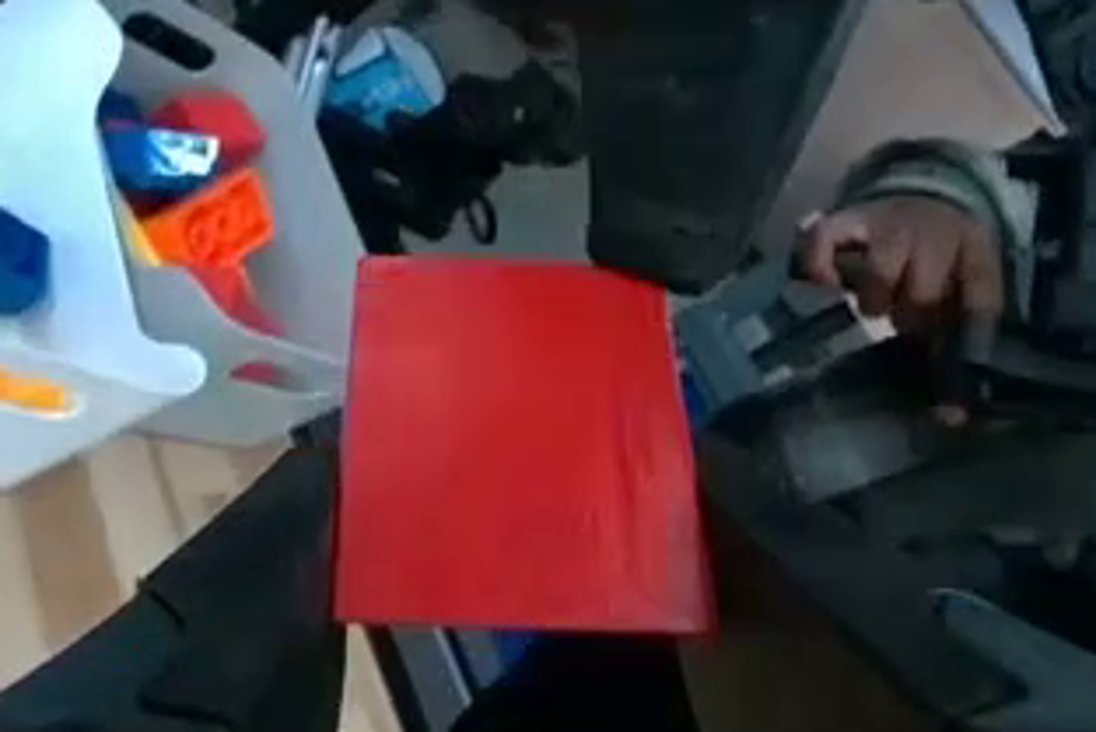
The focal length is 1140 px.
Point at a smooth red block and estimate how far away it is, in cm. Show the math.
Location: (519, 523)
Endpoints: (343, 437), (690, 450)
Span in pixels = √((690 - 343)² + (450 - 437)²) = 347 px
Actual span ≈ 3.0 cm
Depth = focal length × actual span / span in pixels = 1140 × 3.0 / 347 = 9.9 cm
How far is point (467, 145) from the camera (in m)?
0.809
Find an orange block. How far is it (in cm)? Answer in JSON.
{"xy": [211, 229], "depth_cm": 49.3}
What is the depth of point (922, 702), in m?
0.060
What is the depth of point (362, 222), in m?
0.804
